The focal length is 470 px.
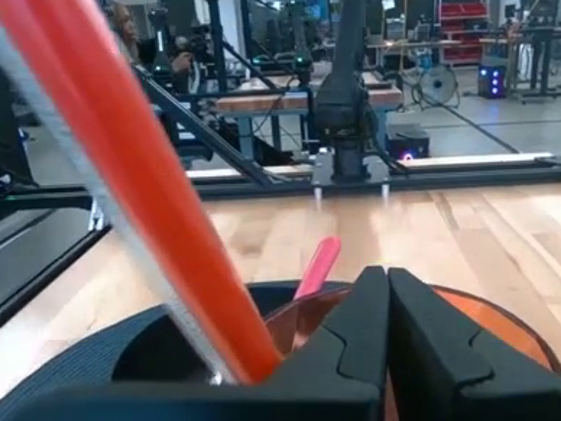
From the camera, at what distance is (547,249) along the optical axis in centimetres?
50.1

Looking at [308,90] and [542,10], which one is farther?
[542,10]

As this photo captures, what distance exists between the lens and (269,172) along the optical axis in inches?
32.18

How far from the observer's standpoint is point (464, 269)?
48.6cm

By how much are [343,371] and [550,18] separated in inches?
209.63

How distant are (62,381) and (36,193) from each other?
0.538 meters

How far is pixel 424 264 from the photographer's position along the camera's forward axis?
1.680ft

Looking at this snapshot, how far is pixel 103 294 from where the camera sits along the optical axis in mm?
539

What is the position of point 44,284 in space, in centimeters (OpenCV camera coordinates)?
(-27.2, 8.6, 57.6)

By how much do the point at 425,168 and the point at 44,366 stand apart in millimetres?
620

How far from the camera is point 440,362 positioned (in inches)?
2.49

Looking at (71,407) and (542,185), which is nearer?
(71,407)

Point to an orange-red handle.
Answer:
(153,188)

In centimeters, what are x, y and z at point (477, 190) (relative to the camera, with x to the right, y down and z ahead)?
(31.4, -3.2, 70.9)

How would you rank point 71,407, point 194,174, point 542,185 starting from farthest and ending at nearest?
1. point 194,174
2. point 542,185
3. point 71,407

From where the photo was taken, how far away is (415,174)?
30.41 inches

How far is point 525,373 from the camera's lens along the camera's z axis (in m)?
0.057

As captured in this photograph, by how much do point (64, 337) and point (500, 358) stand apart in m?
0.475
